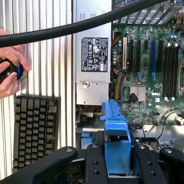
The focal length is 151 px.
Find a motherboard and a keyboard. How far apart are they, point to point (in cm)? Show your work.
Motherboard: at (172, 76), depth ≈ 43.7 cm
Keyboard: at (34, 130), depth ≈ 44.5 cm
Offset in the image plane ≈ 43.5 cm
Depth offset = 44.5 - 43.7 = 0.8 cm
Distance = √(offset in the image plane² + depth offset²) = √(43.5² + 0.8²) = 43.5 cm
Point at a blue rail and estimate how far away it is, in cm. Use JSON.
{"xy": [116, 132], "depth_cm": 11.7}
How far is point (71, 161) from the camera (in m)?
0.098
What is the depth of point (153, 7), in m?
0.329
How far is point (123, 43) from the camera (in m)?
0.418
